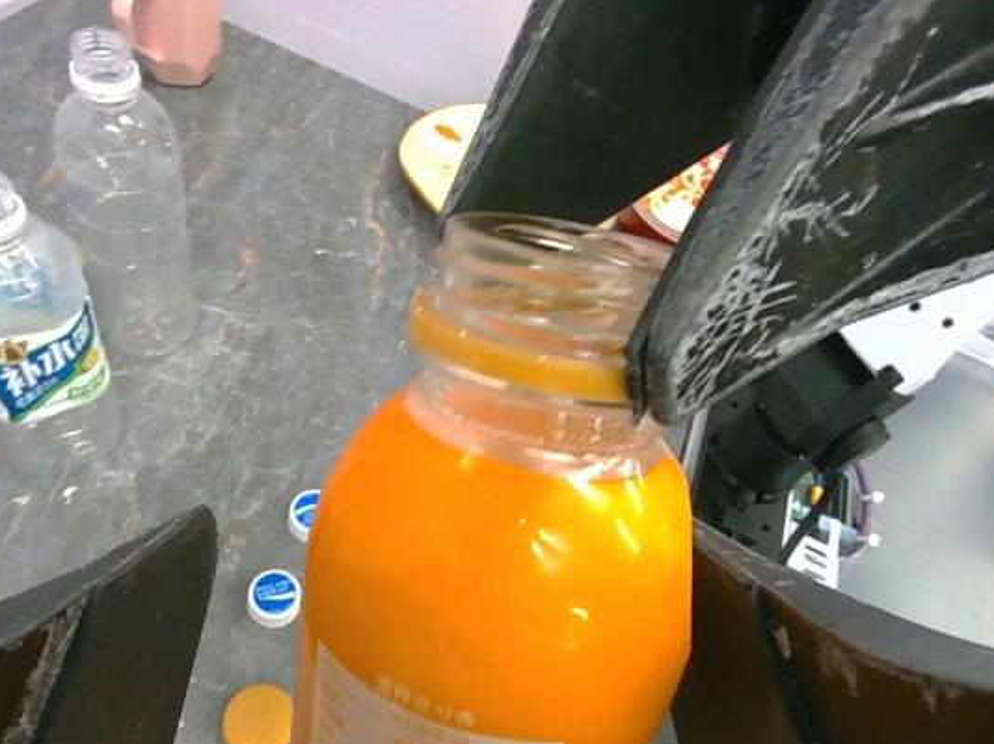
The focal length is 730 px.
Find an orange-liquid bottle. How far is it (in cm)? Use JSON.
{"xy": [496, 620], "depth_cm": 8.6}
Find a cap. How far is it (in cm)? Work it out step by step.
Pixel: (272, 596)
Edges: (274, 570), (274, 625)
Span in the image = 625 - 570 = 55 px
True span ~ 3.1 cm
Depth = focal length * true span / span in the image = 730 * 3.1 / 55 = 41.1 cm
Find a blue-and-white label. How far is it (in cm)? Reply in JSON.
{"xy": [28, 378], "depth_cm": 35.7}
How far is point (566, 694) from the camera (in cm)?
8.9
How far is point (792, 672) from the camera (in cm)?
8.6
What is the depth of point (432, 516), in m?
0.09
